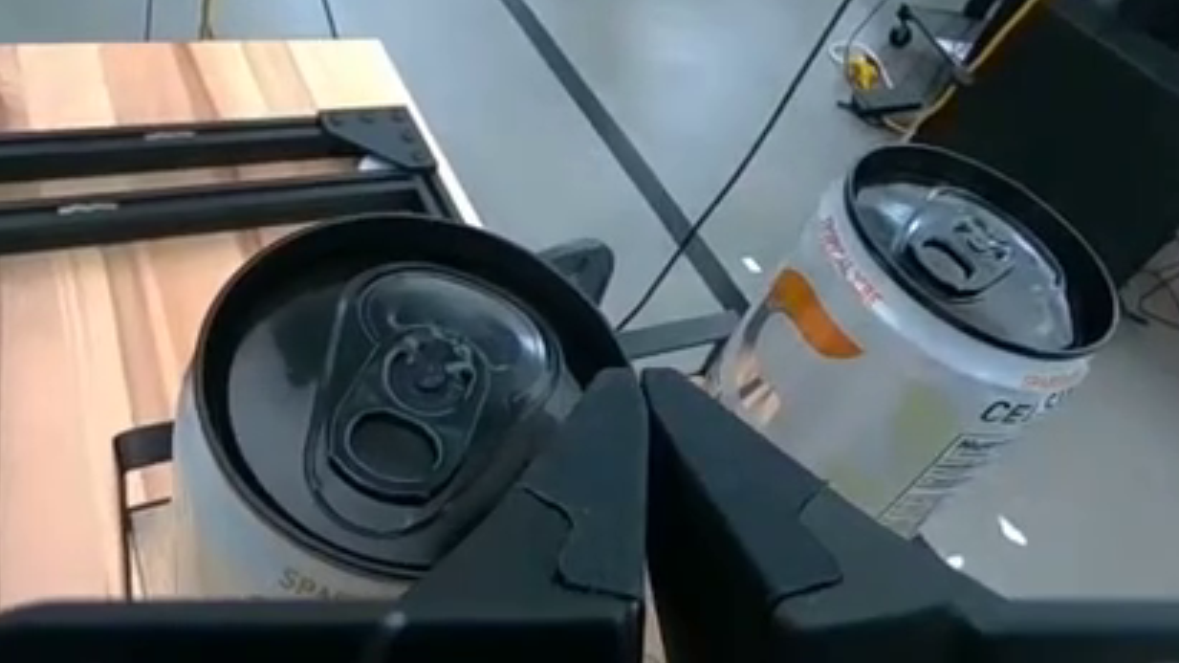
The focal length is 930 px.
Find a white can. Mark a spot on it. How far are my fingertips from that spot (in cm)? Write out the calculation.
Where the fingertips would meet: at (649, 403), depth ≈ 10.9 cm
White can: at (927, 325), depth ≈ 15.5 cm
Forward = object depth - fingertip depth = 15.5 - 10.9 = 4.6 cm
Right of the fingertips ≈ 5.1 cm
Down from the fingertips ≈ -0.5 cm
Distance = sqrt(forward^2 + right^2 + down^2) = sqrt(4.6^2 + 5.1^2 + (-0.5)^2) = 6.9 cm
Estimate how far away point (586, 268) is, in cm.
53.7
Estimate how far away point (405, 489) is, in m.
0.119
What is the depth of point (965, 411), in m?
0.159
